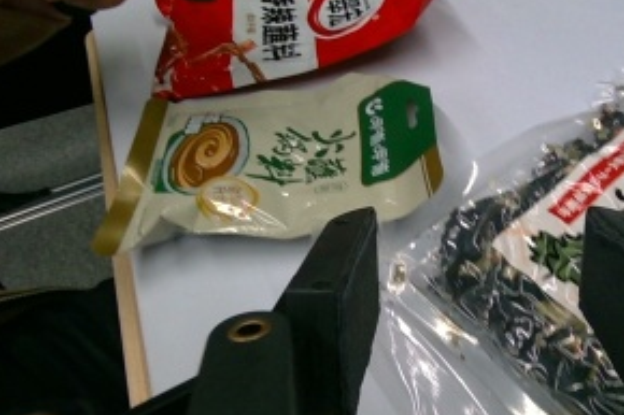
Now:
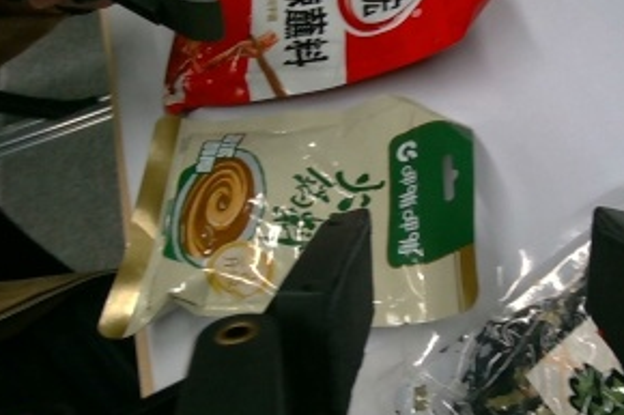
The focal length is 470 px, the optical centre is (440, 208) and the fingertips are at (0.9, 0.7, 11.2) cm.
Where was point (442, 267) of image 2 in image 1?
[410, 173]
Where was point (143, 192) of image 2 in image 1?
[132, 153]
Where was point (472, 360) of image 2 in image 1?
[441, 238]
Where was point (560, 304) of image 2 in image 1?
[514, 193]
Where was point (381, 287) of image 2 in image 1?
[358, 201]
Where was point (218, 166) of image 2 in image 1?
[205, 128]
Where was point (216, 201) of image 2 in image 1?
[204, 150]
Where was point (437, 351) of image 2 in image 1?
[411, 238]
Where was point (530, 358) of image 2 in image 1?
[492, 231]
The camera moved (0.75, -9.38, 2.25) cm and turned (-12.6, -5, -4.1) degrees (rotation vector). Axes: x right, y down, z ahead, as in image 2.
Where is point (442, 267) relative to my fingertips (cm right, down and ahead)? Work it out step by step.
In image 1: (410, 173)
Lens distortion: small
Without the rotation = (410, 173) rotated by (12.6, 5, 4.1) degrees = (457, 65)
Parallax in y = 65 - 267 = -202 px
Pixels from centre = 65 - 208 = -143 px
Depth = (focal length × move down - pixels from centre × move ahead) / parallax = (470 × (-9.38) - (-143) × 2.25) / (-202) = (-4408.6 - (-321.75)) / (-202) = -4086.85 / (-202) = 20.2 cm
Right of the camera = (x - centre x) × depth / focal length = (442 - 440) × 20.2 / 470 = 0.1 cm
Down from the camera = (y - centre y) × depth / focal length = (267 - 208) × 20.2 / 470 = 2.5 cm
Offset = (right, down, depth) - fingertips = (0.1, 2.5, 20.2) - (0.9, 0.7, 11.2) = (-0.8, 1.8, 9.0) cm
Between the fingers? no
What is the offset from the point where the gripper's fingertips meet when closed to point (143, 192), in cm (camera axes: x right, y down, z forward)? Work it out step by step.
In image 1: (132, 153)
Lens distortion: small
Without the rotation = (132, 153) rotated by (12.6, 5, 4.1) degrees = (181, 28)
Parallax in y = 28 - 192 = -164 px
Pixels from centre = 28 - 208 = -180 px
Depth = (focal length × move down - pixels from centre × move ahead) / parallax = (470 × (-9.38) - (-180) × 2.25) / (-164) = (-4408.6 - (-405)) / (-164) = -4003.6 / (-164) = 24.4 cm
Right of the camera ≈ -15.6 cm
Down from the camera ≈ -0.9 cm
Offset = (right, down, depth) - fingertips = (-15.6, -0.9, 24.4) - (0.9, 0.7, 11.2) = (-16.5, -1.6, 13.2) cm
Between the fingers? no
